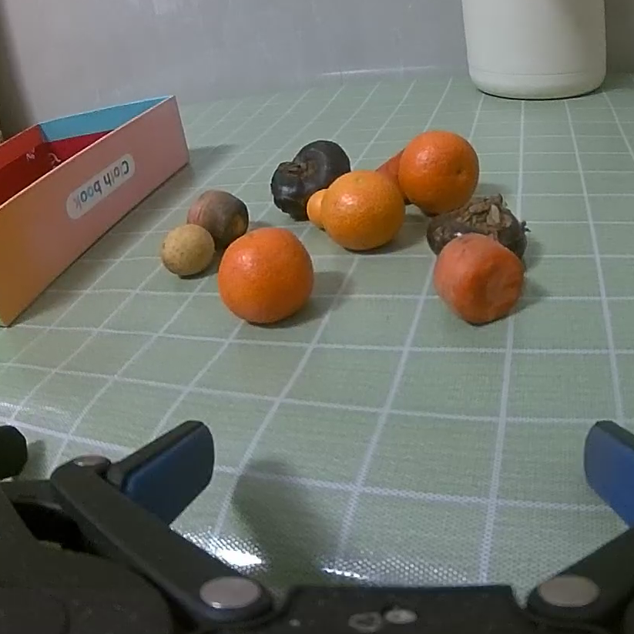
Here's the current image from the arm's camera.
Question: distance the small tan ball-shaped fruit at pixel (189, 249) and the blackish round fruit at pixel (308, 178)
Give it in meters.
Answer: around 0.080 m

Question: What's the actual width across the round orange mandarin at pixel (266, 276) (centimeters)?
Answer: around 4.1 cm

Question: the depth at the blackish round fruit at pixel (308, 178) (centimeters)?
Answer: around 31.3 cm

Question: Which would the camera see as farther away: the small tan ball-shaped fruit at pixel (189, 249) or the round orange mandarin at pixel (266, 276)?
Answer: the small tan ball-shaped fruit

